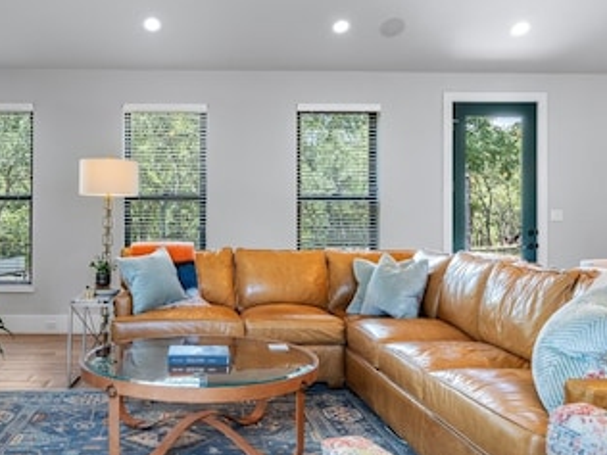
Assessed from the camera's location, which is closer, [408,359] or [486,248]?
[408,359]

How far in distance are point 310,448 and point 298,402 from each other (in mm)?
304

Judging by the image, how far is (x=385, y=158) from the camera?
581 centimetres

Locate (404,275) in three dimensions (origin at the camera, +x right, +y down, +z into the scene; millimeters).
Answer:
(617, 315, 3887)

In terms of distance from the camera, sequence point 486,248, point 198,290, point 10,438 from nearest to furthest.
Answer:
point 10,438 → point 198,290 → point 486,248

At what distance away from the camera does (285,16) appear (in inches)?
193

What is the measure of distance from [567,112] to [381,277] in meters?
3.31

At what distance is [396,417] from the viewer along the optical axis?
9.39 ft

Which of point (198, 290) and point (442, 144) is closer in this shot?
point (198, 290)

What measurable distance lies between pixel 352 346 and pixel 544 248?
322cm

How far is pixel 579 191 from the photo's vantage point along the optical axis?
20.2 feet

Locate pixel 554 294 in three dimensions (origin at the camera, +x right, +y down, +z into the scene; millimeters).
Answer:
(1086, 304, 2815)

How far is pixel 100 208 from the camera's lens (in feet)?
17.0

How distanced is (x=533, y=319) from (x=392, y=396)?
73 centimetres

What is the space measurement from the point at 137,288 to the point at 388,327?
5.23 ft

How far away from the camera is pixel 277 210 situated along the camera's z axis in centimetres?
559

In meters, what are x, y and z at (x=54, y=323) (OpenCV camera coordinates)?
(-2.39, 0.93, 5.10)

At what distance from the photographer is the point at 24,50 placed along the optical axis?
4821 millimetres

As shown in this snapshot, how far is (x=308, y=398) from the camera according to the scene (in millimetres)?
3472

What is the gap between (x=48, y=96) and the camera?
512cm

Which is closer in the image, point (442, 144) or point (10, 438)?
point (10, 438)

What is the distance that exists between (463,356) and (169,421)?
4.81 feet

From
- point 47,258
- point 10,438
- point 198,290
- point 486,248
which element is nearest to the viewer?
point 10,438
